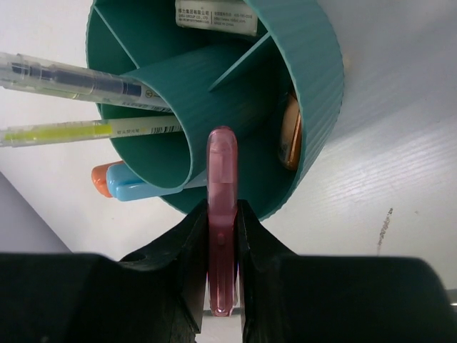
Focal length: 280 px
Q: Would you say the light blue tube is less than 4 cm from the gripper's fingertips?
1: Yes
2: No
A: 2
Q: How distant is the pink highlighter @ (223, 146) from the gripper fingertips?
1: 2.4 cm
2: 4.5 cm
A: 2
